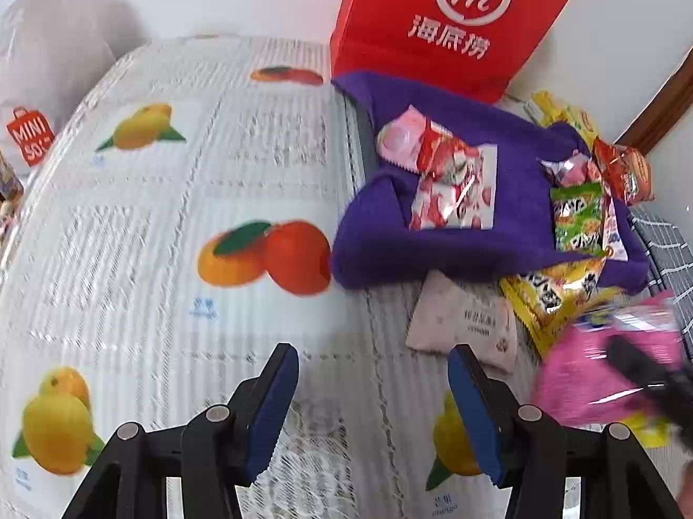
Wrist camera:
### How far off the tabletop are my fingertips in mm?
I'd estimate 44 mm.

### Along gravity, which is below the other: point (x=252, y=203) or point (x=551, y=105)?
It's point (x=252, y=203).

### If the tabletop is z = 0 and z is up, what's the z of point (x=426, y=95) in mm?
It's 28 mm up.

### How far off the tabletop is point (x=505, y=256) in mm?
Its height is 29 mm.

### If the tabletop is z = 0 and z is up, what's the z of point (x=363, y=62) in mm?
It's 24 mm up.

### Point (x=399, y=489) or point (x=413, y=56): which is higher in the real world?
Point (x=413, y=56) is higher.

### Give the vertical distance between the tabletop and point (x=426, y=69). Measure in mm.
It's 37 mm up.

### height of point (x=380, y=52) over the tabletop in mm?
It's 42 mm up.

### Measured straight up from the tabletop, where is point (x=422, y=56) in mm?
Its height is 52 mm.

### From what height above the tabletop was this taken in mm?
The camera is at 169 mm.

